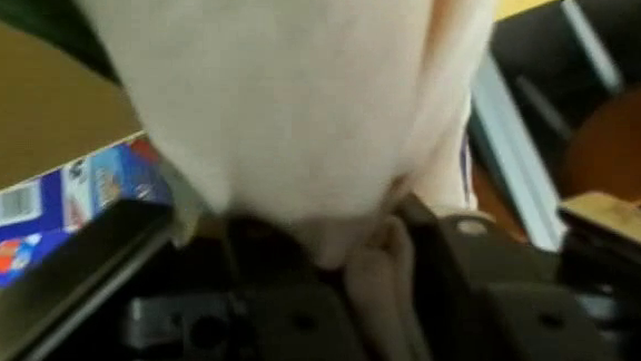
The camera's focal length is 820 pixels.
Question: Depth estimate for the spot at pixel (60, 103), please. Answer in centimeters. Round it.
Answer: Somewhere near 62 centimeters.

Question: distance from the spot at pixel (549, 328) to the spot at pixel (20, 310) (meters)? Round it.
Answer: Around 0.07 meters, point to point.

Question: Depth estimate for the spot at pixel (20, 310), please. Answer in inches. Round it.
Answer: 4 inches, roughly.

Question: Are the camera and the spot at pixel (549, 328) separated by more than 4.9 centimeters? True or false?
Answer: True

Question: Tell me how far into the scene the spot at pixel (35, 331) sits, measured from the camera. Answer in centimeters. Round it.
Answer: Roughly 10 centimeters.

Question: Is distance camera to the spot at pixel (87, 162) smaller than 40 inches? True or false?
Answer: True

